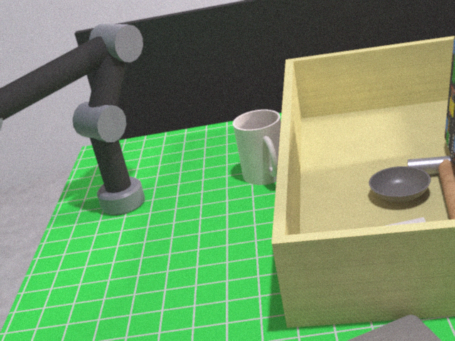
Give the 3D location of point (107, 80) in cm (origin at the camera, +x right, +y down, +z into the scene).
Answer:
(-18.5, -13.9, 103.8)

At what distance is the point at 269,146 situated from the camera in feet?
3.42

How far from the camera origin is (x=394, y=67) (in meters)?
1.23

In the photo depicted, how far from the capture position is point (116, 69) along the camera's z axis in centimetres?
104.1

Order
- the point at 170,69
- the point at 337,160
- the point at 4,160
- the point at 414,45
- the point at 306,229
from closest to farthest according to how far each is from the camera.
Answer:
1. the point at 306,229
2. the point at 337,160
3. the point at 414,45
4. the point at 170,69
5. the point at 4,160

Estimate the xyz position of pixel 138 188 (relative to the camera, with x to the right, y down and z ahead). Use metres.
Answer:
(-0.145, 0.030, 1.103)

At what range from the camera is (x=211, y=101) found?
1575 mm

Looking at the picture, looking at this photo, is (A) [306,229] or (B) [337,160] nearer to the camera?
(A) [306,229]

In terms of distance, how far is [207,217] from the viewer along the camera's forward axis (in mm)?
1045

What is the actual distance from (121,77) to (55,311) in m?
0.37

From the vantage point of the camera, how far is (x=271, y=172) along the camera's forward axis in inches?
42.18

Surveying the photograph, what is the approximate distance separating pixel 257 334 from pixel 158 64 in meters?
0.88

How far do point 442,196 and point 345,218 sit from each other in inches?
5.66

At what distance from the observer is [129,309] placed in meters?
0.88

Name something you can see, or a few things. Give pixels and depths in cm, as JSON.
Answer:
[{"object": "bowl", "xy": [399, 183], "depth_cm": 101.3}]

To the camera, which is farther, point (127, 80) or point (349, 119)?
point (127, 80)

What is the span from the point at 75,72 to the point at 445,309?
0.63 metres

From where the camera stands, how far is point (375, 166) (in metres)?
1.08
